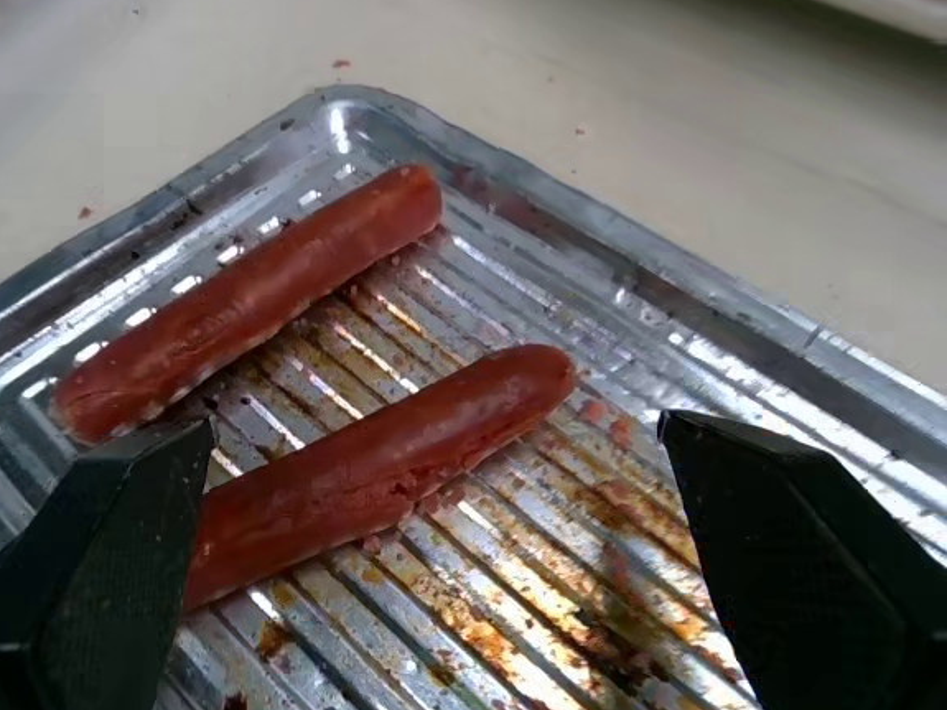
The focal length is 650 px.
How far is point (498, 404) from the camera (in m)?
0.115
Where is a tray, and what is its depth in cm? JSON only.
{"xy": [527, 631], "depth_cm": 11.2}
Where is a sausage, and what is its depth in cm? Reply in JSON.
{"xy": [231, 313], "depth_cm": 12.9}
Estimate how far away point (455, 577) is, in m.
0.117
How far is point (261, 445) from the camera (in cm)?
13.1
